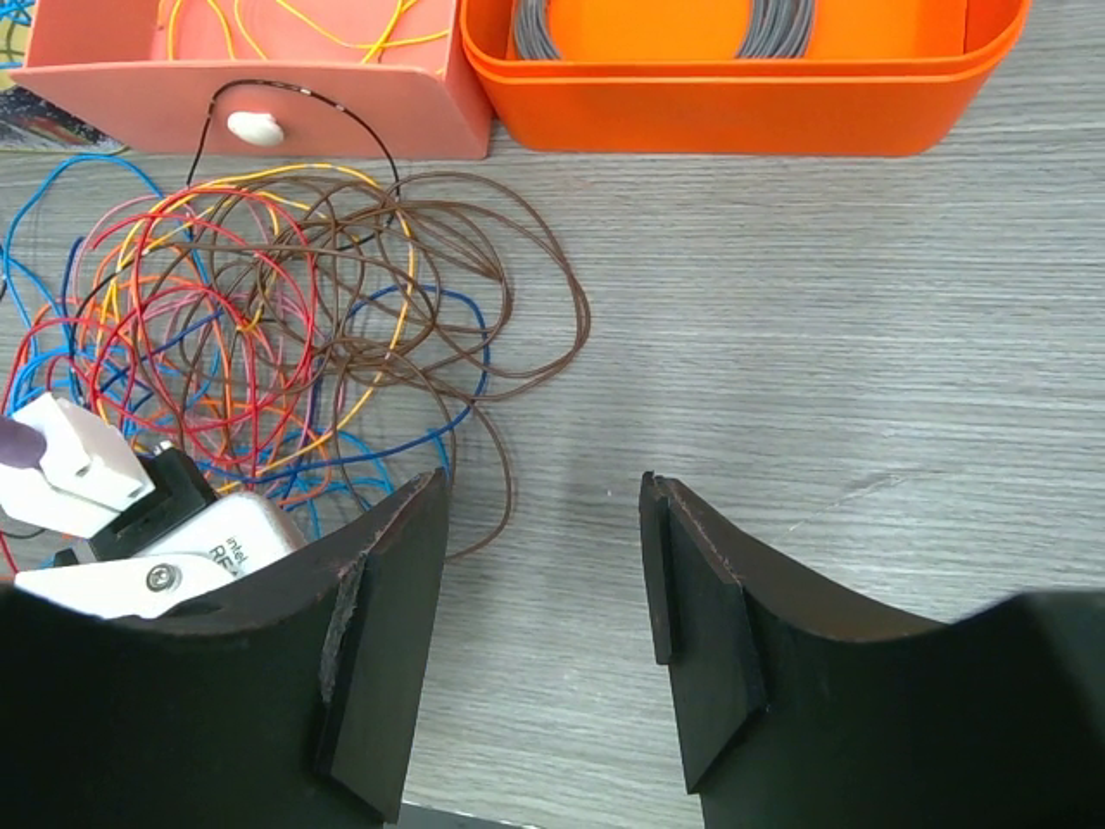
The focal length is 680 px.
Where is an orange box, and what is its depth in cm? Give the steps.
Position in the image: (891, 69)
Edges: (480, 77), (988, 77)
Size in the image = 988 - 480 = 508 px
Actual size ~ 16.7 cm
Distance = focal length * actual size / size in the image = 680 * 16.7 / 508 = 22.4 cm
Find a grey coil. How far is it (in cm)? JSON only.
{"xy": [777, 42], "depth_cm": 26.2}
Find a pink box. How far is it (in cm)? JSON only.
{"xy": [439, 121], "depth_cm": 26.2}
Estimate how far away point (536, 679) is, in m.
0.266
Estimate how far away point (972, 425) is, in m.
0.245
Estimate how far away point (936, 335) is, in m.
0.250
